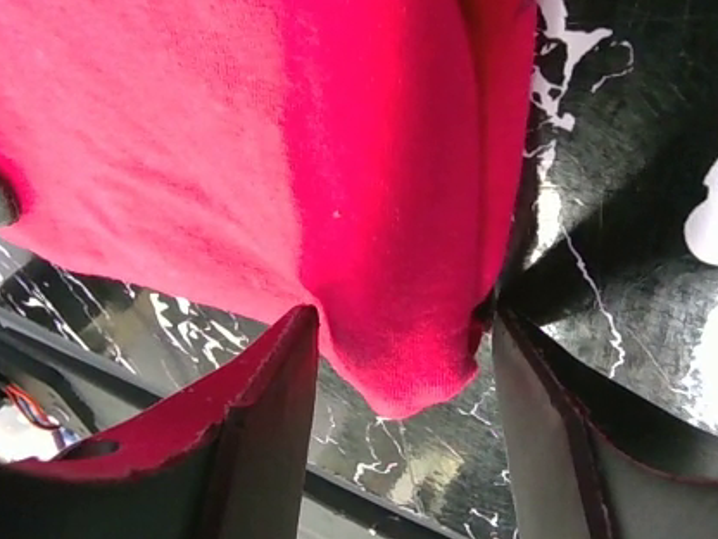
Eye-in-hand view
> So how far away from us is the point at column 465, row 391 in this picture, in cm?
Roughly 18.2 cm from the viewpoint.
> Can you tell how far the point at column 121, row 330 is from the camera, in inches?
About 12.0 in from the camera.
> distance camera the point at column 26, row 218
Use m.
Maybe 0.214 m.
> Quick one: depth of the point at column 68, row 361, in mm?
392 mm or so.
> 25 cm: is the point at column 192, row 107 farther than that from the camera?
no
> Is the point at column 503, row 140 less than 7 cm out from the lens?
no
